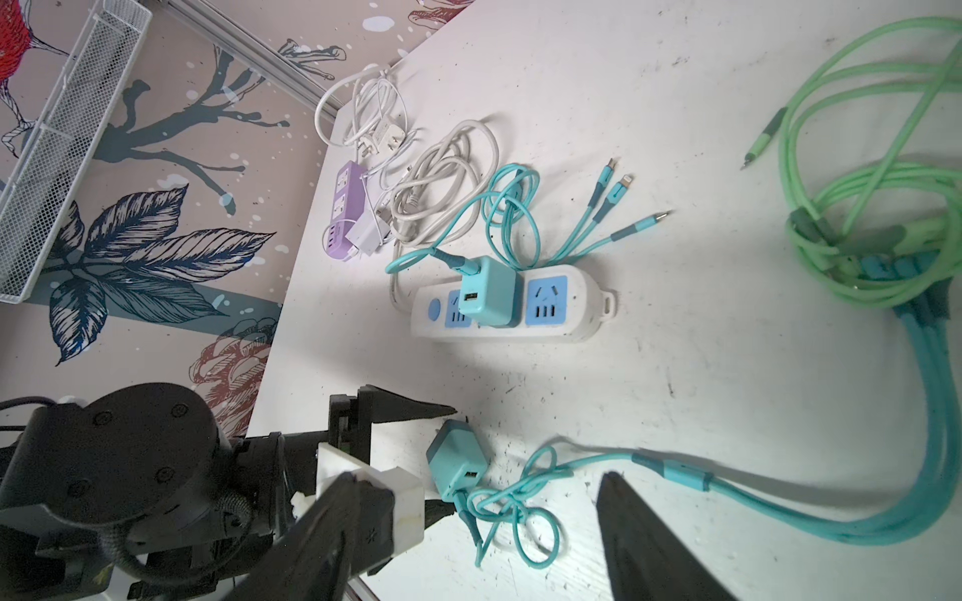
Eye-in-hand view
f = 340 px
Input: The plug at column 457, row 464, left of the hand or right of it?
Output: Left.
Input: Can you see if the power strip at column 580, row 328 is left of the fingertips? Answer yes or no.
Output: No.
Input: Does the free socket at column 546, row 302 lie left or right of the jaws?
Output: Right.
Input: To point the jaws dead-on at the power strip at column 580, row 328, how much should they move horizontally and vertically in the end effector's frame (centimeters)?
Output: Right: 7.2cm / down: 3.6cm.
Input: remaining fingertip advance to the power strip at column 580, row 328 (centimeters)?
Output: 13.5cm.
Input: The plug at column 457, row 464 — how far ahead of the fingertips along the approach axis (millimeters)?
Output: 118mm.
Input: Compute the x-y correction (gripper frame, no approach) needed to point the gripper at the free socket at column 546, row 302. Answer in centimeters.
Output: Right: 5.2cm / down: 2.9cm.
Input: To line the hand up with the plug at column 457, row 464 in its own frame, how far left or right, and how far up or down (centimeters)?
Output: Left: 1.5cm / down: 14.0cm.
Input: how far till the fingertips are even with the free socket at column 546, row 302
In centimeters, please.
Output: 15.8cm.
